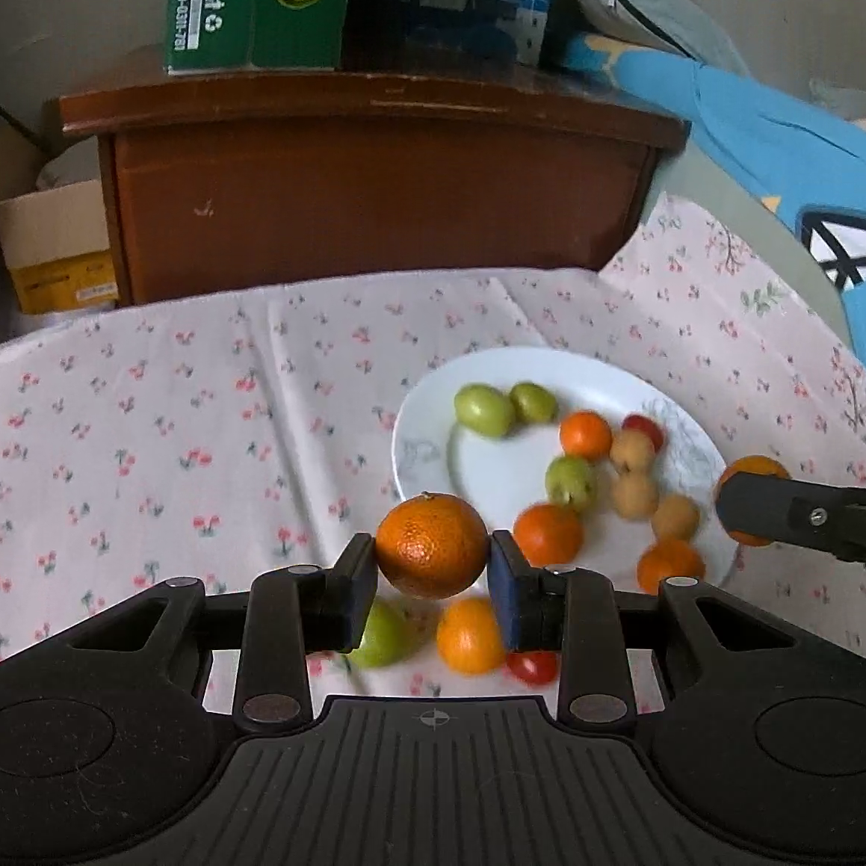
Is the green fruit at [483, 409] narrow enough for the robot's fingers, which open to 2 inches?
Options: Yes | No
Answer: Yes
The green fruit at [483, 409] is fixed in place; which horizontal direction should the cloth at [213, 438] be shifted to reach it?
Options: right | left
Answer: right
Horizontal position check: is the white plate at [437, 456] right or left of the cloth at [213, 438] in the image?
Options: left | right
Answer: right
